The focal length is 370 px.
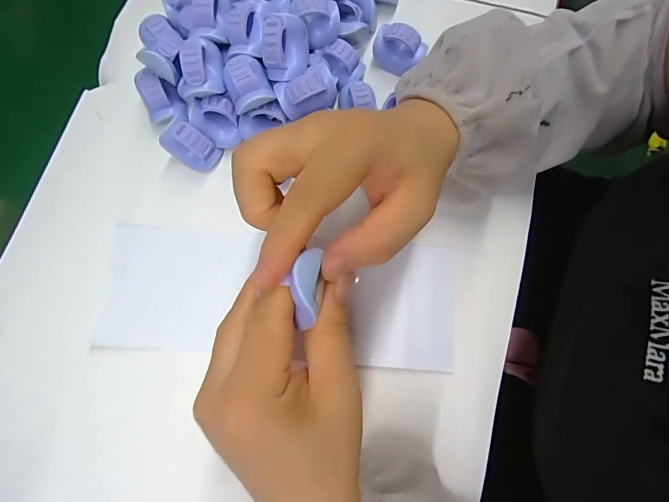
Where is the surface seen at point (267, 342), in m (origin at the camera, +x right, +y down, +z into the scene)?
(-0.029, 0.038, 0.158)

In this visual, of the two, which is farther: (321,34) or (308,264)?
(321,34)

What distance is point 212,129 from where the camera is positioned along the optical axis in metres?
0.27

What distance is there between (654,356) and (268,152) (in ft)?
0.67

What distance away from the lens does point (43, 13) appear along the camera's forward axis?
0.97 metres

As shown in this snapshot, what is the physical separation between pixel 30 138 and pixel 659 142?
1.59 m

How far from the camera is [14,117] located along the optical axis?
1141 millimetres

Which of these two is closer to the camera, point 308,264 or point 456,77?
point 308,264

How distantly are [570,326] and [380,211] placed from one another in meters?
0.29

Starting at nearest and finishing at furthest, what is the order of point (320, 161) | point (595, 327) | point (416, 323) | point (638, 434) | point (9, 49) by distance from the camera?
point (320, 161) → point (416, 323) → point (638, 434) → point (595, 327) → point (9, 49)

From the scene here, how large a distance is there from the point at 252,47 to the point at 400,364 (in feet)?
0.80

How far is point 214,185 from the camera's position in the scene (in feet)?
0.94

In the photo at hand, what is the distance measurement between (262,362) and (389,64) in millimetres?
256

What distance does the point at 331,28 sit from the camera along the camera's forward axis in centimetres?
27.0

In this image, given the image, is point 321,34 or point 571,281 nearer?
point 321,34

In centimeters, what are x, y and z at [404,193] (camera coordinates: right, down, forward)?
(3.2, -2.7, 17.1)

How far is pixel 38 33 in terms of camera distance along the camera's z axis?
3.322ft

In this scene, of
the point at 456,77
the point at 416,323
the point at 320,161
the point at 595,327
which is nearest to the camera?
the point at 320,161

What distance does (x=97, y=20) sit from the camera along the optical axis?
3.384 ft

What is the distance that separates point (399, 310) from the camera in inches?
10.47

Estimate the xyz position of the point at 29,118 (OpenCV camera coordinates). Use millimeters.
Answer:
(-991, -430, 1168)

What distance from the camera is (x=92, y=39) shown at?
107.0 cm

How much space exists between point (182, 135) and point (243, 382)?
188 millimetres
